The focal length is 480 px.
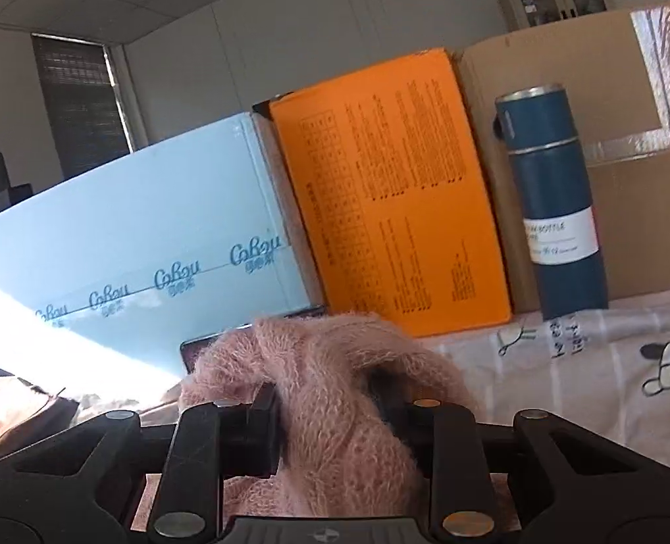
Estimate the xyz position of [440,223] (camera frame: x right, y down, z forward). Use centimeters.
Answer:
(10.3, -4.7, 47.1)

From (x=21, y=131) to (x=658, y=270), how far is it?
3.54 metres

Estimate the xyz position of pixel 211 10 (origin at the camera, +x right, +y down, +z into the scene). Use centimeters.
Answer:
(-107.8, -230.5, 380.8)

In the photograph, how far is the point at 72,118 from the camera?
10.897ft

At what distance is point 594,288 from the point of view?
37.5 cm

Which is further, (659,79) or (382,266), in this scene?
(382,266)

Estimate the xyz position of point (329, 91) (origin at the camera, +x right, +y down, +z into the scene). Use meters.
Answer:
(-0.005, -0.181, 0.471)

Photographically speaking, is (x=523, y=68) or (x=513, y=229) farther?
(x=513, y=229)

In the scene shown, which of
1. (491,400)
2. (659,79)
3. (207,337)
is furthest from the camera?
(207,337)

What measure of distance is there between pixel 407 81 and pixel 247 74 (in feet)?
12.67

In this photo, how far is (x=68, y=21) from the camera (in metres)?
3.03

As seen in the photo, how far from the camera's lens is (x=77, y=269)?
0.48 meters

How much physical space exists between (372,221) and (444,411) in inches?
16.11

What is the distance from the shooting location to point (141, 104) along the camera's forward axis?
414.9 centimetres

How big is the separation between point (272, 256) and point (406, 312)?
152mm

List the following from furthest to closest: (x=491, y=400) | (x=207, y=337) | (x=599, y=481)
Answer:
(x=207, y=337) → (x=491, y=400) → (x=599, y=481)

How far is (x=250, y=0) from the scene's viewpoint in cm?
373.0

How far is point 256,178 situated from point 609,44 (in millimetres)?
363

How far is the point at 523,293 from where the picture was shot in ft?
1.54

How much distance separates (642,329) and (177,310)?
0.43 metres

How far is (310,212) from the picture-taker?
517mm

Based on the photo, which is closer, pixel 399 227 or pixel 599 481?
pixel 599 481

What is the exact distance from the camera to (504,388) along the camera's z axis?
31.4 centimetres
